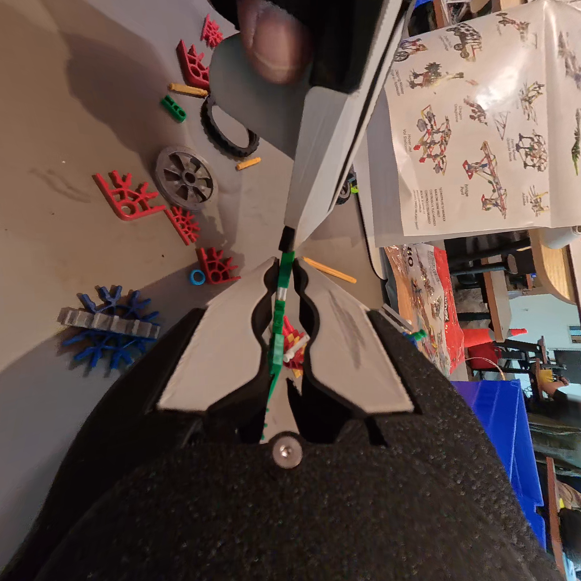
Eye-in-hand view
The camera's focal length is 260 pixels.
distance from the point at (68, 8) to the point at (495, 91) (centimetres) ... 28.1
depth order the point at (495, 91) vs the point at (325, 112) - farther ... point at (495, 91)
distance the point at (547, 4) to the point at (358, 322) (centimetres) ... 33.3
